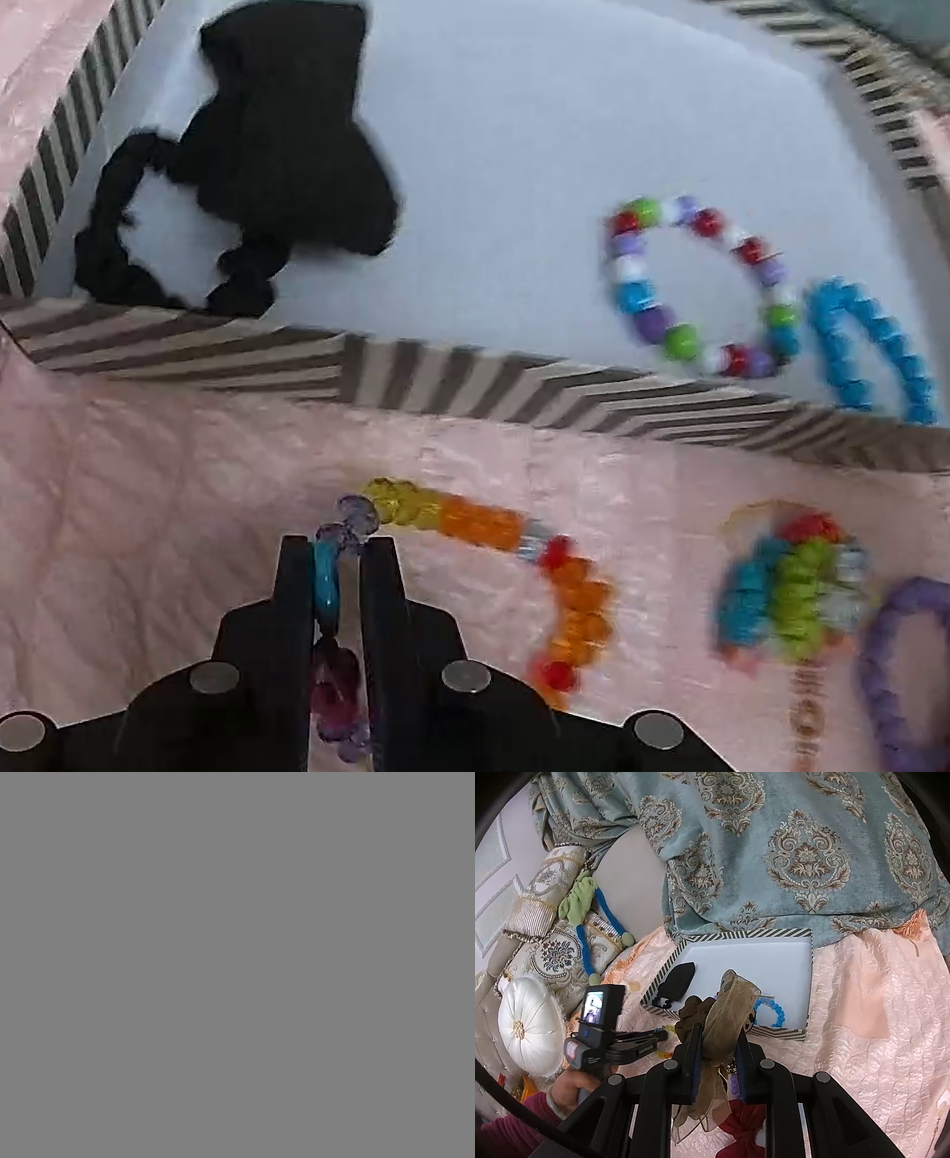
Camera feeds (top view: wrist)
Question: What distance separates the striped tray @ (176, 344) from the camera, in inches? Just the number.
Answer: 4.5

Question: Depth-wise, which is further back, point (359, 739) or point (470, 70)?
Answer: point (470, 70)

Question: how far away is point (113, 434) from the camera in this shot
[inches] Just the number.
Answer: 4.9

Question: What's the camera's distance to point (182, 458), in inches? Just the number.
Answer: 5.0

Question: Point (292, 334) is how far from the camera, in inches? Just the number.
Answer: 4.4

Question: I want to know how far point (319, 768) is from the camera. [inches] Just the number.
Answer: 4.1

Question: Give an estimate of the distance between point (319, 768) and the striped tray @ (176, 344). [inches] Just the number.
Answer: 3.6

